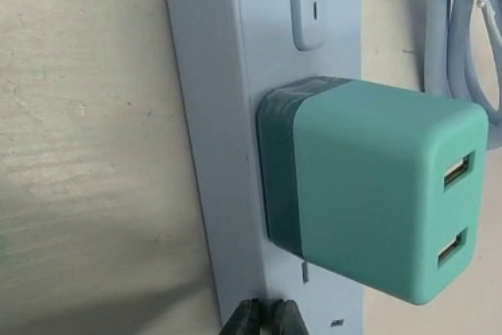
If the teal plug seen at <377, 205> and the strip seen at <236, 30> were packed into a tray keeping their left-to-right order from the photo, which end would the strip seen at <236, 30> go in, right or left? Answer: Left.
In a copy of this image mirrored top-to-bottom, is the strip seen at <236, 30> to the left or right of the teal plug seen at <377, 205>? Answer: Left.
